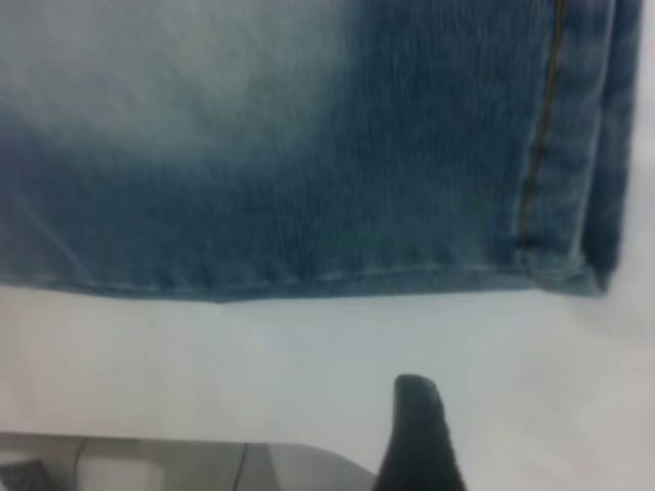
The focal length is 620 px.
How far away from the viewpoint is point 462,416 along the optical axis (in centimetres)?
23.7

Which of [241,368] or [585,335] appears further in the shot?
[241,368]

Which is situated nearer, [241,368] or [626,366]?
[626,366]

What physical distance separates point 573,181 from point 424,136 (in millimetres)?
49

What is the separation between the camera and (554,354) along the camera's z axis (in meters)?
0.214

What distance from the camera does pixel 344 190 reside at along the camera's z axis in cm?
22.9

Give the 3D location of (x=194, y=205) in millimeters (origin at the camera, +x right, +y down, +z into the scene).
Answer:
(-53, -19, 261)

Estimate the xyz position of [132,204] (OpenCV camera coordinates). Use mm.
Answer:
(-83, -21, 275)

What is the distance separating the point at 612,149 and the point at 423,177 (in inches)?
2.30

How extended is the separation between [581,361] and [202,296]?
154mm

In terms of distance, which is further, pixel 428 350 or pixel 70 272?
pixel 70 272

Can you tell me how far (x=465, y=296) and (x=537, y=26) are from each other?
9.1 cm

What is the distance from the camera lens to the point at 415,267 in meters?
0.225

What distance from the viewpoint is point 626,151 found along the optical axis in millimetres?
185

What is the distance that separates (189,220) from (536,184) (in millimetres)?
141

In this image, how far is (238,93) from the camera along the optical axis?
0.237m

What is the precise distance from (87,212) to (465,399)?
0.605 ft

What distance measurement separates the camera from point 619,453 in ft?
0.704

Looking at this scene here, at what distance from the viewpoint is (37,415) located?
1.185 ft

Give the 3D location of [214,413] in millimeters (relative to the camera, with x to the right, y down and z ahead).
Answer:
(-51, 77, 295)

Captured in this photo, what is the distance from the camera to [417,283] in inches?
8.90
